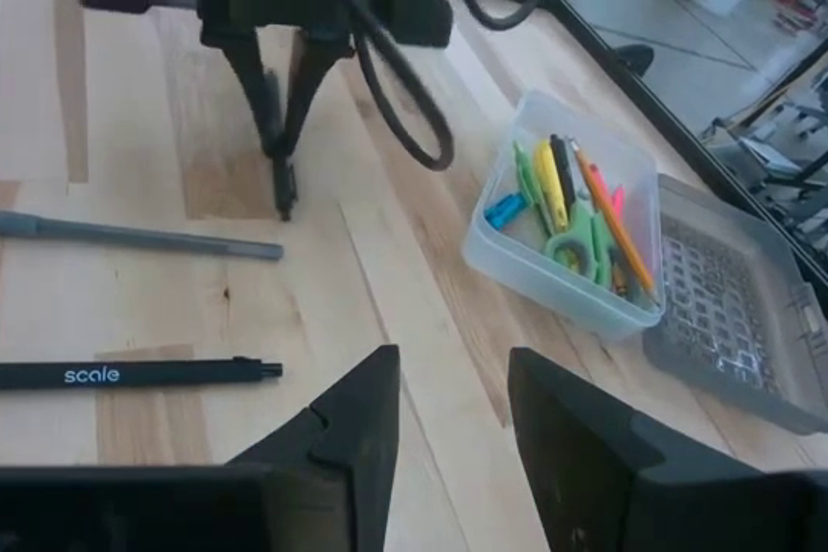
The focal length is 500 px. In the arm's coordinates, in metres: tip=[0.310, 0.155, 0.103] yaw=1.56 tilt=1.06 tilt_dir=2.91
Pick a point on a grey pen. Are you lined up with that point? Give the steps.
Grey pen: at (3, 223)
Spot straight below the gripper: (320, 500)
Gap right in the picture ~ -0.156 m
Gap up in the picture ~ 0.101 m
Picture right, in the arm's axes = (cos(yaw), sin(yaw)) = (cos(1.56), sin(1.56)) = (0.011, 1.000)
Picture up, in the arm's axes = (-sin(yaw), cos(yaw)) = (-1.000, 0.011)
Move = gap right * picture right + gap up * picture up = -0.156 * (0.011, 1.000) + 0.101 * (-1.000, 0.011) = (-0.103, -0.155) m
New position = tip + move = (0.310, 0.155) + (-0.103, -0.155) = (0.207, 0.000) m
Length of the move = sqrt((-0.103)**2 + (-0.155)**2) = 0.186 m
Lined up (within 0.02 m)? 0.186 >= 0.02, so no
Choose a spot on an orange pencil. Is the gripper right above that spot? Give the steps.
Orange pencil: at (600, 197)
Spot straight below the gripper: (320, 500)
Gap right in the picture ~ 0.188 m
Gap up in the picture ~ 0.237 m
Picture right, in the arm's axes = (cos(yaw), sin(yaw)) = (cos(1.56), sin(1.56)) = (0.011, 1.000)
Picture up, in the arm's axes = (-sin(yaw), cos(yaw)) = (-1.000, 0.011)
Move = gap right * picture right + gap up * picture up = 0.188 * (0.011, 1.000) + 0.237 * (-1.000, 0.011) = (-0.235, 0.191) m
New position = tip + move = (0.310, 0.155) + (-0.235, 0.191) = (0.075, 0.346) m
Length of the move = sqrt((-0.235)**2 + 0.191**2) = 0.303 m
Lined up (within 0.02 m)? 0.303 >= 0.02, so no
